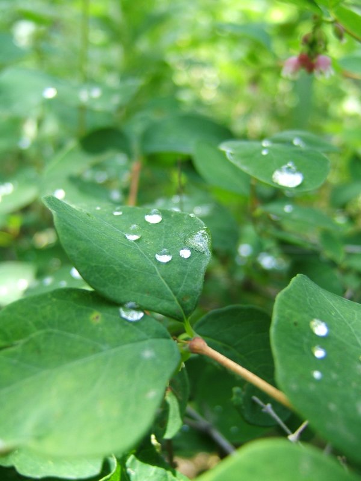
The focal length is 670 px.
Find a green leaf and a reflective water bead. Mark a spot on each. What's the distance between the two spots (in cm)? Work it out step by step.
Green leaf: at (137, 255), depth ≈ 12.1 cm
Reflective water bead: at (287, 175), depth ≈ 13.9 cm
Gap across the image ≈ 3.4 cm
Depth gap = 13.9 - 12.1 = 1.8 cm
Distance = √(gap across the image² + depth gap²) = √(3.4² + 1.8²) = 3.8 cm
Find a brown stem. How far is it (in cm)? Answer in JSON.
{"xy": [237, 370], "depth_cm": 11.1}
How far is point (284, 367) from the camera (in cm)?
9.9
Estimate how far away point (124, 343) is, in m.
0.11
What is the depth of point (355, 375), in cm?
10.3
